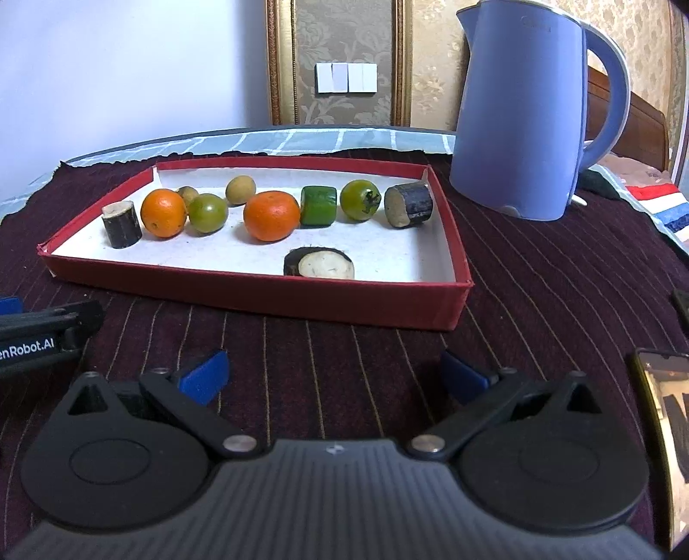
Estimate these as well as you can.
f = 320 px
Taking 400 millimeters as the threshold, is the red tray at column 258, row 295 beyond it from the camera? Don't guess: give 'n/a' if it isn't shown.
Answer:
no
depth from camera for the blue electric kettle
Roughly is fine. Don't guess: give 'n/a' if it isn't shown.
Answer:
Maybe 233 millimeters.
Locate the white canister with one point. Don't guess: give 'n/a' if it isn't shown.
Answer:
n/a
